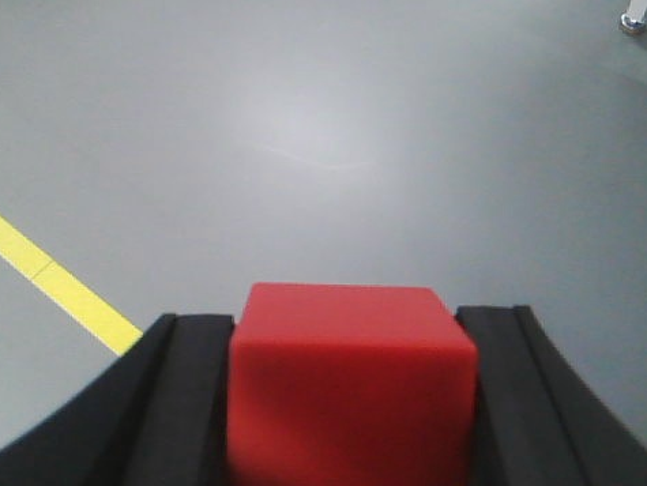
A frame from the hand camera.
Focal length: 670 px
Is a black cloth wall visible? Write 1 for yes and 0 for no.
0
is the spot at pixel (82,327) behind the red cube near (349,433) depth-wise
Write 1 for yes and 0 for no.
1
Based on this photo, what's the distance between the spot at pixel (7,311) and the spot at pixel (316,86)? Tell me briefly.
Best guess: 0.75 m.
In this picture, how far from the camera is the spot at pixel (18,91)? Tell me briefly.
Around 1.48 m.
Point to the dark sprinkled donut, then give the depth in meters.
I don't see the dark sprinkled donut anywhere in the frame.
